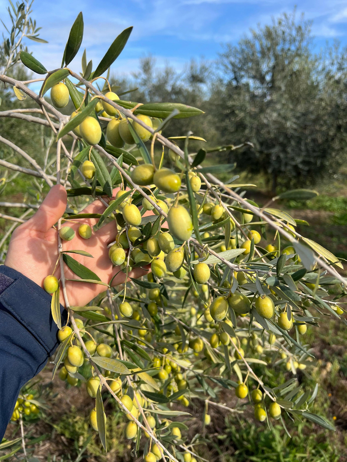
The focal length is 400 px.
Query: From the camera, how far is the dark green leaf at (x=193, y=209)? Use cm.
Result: 28.6 cm
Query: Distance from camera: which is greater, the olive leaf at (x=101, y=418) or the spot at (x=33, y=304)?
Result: the spot at (x=33, y=304)
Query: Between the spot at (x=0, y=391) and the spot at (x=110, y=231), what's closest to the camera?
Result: the spot at (x=0, y=391)
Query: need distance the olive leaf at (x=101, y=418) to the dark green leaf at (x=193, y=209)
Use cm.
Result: 24.3 cm
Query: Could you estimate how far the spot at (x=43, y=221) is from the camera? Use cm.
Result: 47.9 cm
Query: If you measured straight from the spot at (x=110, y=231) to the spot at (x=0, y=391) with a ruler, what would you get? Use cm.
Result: 23.0 cm
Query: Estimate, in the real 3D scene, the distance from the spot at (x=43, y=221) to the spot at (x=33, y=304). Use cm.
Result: 10.1 cm
